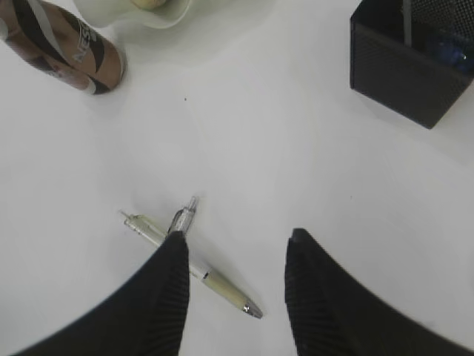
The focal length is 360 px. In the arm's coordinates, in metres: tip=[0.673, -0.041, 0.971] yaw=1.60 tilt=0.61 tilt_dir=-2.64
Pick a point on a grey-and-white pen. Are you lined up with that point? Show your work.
Grey-and-white pen: pixel (141, 224)
Spot straight below the gripper: (299, 216)
Error right in the image ≈ -0.132 m
Error up in the image ≈ -0.005 m
Image right, in the arm's axes = (cos(yaw), sin(yaw)) = (cos(1.60), sin(1.60)) = (-0.029, 1.000)
Image up, in the arm's axes = (-sin(yaw), cos(yaw)) = (-1.000, -0.029)
Move = error right × image right + error up × image up = -0.132 × (-0.029, 1.000) + (-0.005) × (-1.000, -0.029) = (0.009, -0.132) m
New position = tip + move = (0.673, -0.041) + (0.009, -0.132) = (0.682, -0.173) m
Distance to move = √(0.009² + (-0.132)²) = 0.132 m
Lined up (within 0.02 m)? 0.132 ≥ 0.02, so no
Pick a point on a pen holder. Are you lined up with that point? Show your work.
Pen holder: pixel (417, 79)
Spot straight below the gripper: (299, 216)
Error right in the image ≈ 0.079 m
Error up in the image ≈ 0.084 m
Image right, in the arm's axes = (cos(yaw), sin(yaw)) = (cos(1.60), sin(1.60)) = (-0.029, 1.000)
Image up, in the arm's axes = (-sin(yaw), cos(yaw)) = (-1.000, -0.029)
Move = error right × image right + error up × image up = 0.079 × (-0.029, 1.000) + 0.084 × (-1.000, -0.029) = (-0.086, 0.077) m
New position = tip + move = (0.673, -0.041) + (-0.086, 0.077) = (0.587, 0.036) m
Distance to move = √((-0.086)² + 0.077²) = 0.115 m
Lined up (within 0.02 m)? 0.115 ≥ 0.02, so no
